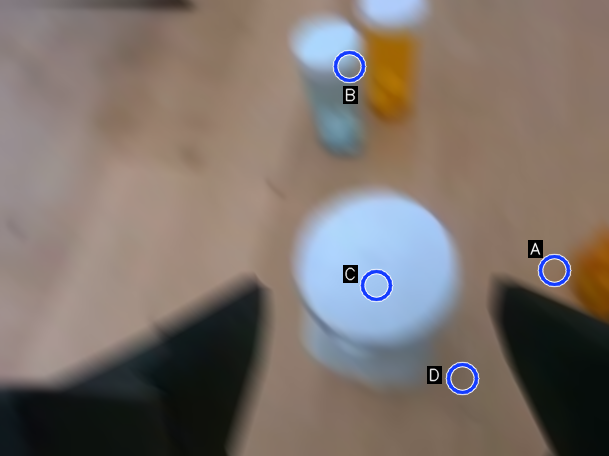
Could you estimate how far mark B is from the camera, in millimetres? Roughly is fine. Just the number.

159

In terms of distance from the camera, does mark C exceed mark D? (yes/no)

no

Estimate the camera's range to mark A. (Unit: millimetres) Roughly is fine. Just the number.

167

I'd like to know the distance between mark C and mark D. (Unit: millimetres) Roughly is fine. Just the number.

90

